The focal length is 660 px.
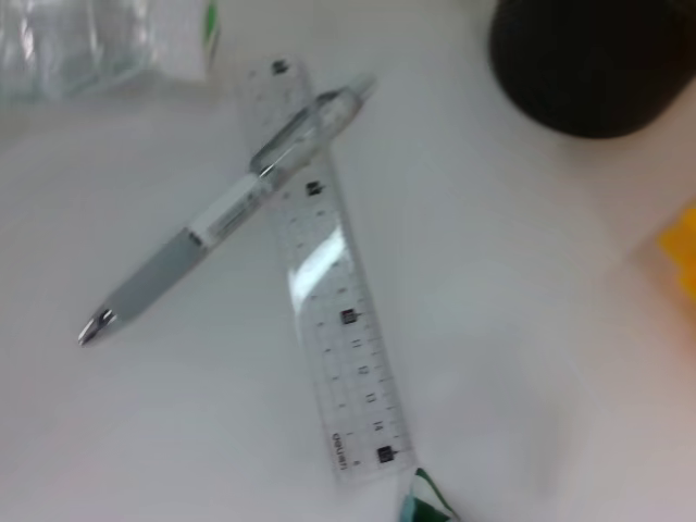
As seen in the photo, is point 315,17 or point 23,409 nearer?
point 23,409

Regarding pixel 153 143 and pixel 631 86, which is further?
pixel 153 143

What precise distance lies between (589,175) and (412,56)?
0.281 ft

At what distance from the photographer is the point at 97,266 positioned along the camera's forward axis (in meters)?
0.246

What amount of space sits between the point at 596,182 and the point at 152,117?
6.91 inches

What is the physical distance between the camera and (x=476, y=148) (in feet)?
0.854

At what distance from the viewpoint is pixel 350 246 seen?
0.249 m

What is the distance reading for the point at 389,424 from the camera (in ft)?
0.764

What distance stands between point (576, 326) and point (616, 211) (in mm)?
48

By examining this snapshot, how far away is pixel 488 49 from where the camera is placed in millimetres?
272

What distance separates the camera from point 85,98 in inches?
10.39

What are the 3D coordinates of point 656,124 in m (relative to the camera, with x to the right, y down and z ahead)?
(0.119, -0.055, 0.264)

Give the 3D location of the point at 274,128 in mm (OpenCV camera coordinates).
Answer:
(-32, -53, 260)

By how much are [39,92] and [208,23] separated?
0.078m

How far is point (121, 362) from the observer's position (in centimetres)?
23.7

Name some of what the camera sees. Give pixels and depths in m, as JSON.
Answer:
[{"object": "ruler", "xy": [328, 306], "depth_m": 0.243}, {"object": "pen", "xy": [223, 210], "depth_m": 0.244}]

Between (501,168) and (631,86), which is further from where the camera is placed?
(501,168)

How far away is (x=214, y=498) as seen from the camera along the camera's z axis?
8.91 inches
